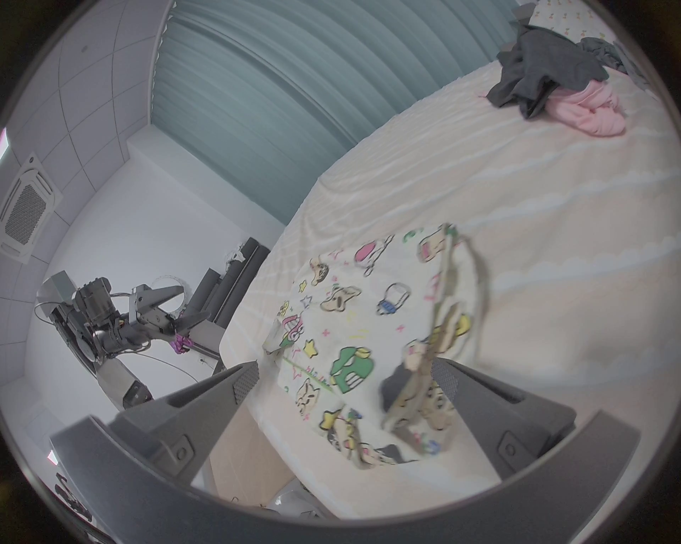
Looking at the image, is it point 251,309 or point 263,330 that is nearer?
point 263,330

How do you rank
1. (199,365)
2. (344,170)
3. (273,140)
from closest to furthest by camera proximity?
(344,170)
(273,140)
(199,365)

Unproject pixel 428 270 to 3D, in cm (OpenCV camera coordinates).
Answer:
(7.3, -0.1, 14.3)

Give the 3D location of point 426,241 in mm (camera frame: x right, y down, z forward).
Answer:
(77, -28, 155)

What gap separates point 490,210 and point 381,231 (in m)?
0.166

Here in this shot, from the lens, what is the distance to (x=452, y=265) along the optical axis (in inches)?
5.27

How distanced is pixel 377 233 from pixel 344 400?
246 millimetres

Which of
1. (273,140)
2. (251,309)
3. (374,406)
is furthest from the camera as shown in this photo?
(273,140)

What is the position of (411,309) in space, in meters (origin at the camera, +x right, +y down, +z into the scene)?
(0.059, 0.030, 0.144)

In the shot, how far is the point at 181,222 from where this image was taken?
1.826m

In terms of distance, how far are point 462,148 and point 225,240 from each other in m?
2.576

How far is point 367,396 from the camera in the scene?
0.382 ft

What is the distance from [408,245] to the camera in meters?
0.170

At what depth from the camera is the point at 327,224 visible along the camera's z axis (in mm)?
527

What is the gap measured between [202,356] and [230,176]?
235.2cm

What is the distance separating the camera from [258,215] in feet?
7.650

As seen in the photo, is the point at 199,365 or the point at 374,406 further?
the point at 199,365

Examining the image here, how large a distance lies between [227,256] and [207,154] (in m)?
1.351

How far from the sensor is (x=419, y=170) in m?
0.316

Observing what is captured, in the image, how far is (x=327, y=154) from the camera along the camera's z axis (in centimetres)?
148.3

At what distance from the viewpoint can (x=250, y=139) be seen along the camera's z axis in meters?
1.483

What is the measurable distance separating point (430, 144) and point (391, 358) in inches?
17.96

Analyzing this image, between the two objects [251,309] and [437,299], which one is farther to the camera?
[251,309]
